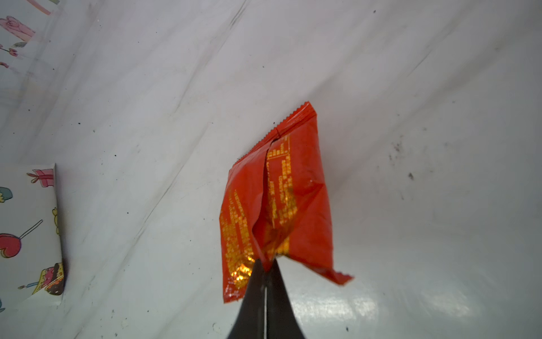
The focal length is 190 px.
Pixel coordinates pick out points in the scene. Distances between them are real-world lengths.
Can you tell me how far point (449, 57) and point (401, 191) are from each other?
83mm

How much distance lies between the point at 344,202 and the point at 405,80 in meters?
0.086

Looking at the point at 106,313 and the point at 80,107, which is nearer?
the point at 106,313

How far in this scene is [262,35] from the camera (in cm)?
17.2

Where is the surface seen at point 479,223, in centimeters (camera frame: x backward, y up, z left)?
(-10.8, -3.2, -12.2)

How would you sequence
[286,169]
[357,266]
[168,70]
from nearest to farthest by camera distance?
1. [286,169]
2. [357,266]
3. [168,70]

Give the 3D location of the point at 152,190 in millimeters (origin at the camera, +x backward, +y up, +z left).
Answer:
(-218, -30, 129)

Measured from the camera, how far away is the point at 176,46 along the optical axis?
216mm

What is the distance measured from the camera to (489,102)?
0.110 m

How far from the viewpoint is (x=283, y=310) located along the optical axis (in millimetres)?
63

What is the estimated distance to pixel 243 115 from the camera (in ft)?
0.575

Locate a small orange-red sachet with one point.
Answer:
(293, 187)

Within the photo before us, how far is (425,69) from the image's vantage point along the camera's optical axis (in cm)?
12.3

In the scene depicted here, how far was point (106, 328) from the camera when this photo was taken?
0.238m

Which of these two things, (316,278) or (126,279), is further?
(126,279)

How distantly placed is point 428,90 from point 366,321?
14.8 centimetres

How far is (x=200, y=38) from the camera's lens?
0.665ft

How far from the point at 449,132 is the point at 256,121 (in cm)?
13.3
